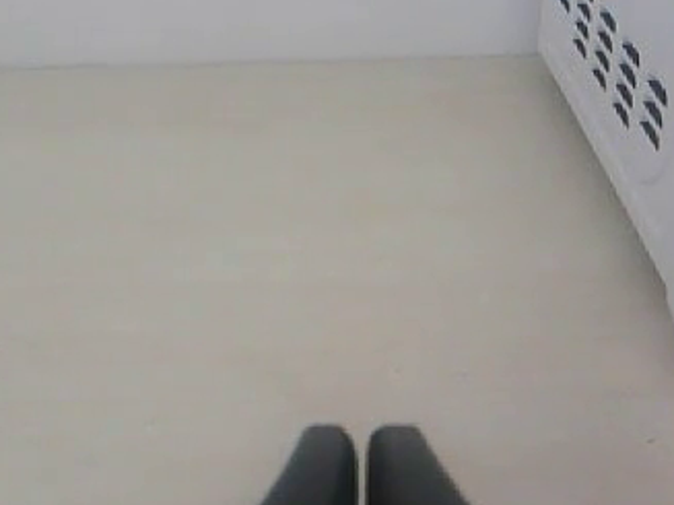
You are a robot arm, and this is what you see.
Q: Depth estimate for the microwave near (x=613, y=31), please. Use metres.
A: 0.500 m
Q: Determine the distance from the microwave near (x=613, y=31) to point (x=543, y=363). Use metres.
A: 0.184 m
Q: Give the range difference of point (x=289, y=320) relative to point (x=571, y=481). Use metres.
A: 0.083 m
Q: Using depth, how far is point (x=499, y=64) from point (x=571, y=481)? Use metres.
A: 0.375 m
